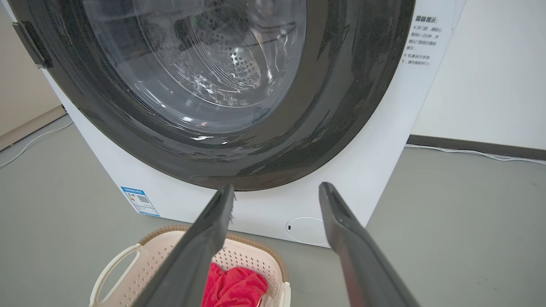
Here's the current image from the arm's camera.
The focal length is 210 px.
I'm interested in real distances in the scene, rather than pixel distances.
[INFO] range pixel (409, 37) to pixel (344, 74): 3 inches.
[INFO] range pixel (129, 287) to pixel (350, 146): 20 inches.
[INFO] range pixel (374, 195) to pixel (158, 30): 19 inches.
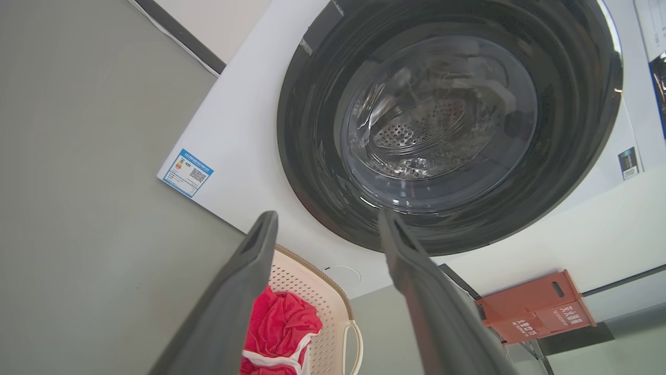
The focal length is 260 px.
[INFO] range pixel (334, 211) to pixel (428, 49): 14 inches.
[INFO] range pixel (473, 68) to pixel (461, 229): 12 inches.
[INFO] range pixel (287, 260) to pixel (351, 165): 11 inches.
